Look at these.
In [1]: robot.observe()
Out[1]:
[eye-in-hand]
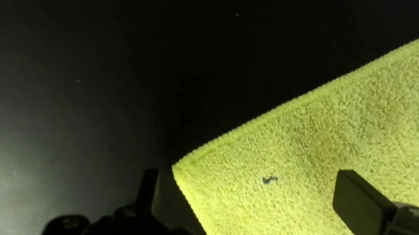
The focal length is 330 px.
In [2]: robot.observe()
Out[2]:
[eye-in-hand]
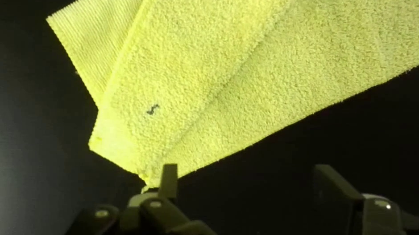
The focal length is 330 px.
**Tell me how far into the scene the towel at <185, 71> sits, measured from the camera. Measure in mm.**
226mm

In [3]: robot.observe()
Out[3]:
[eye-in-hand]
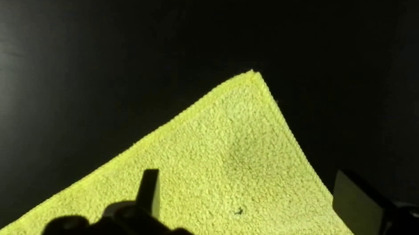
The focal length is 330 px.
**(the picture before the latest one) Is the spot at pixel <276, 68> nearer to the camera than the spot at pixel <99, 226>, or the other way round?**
the spot at pixel <99, 226>

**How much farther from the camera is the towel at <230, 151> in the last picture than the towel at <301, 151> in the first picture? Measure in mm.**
31mm

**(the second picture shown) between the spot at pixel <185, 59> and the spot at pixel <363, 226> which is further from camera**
the spot at pixel <185, 59>

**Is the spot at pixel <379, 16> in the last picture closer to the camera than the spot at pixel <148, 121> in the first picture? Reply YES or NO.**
NO

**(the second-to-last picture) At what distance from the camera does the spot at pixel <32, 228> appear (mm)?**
229mm

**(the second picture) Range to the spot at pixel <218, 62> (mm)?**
229mm

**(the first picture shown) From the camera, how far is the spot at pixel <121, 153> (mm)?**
173mm

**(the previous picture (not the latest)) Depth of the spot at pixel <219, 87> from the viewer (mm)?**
232mm

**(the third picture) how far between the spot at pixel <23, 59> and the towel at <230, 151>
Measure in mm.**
143mm

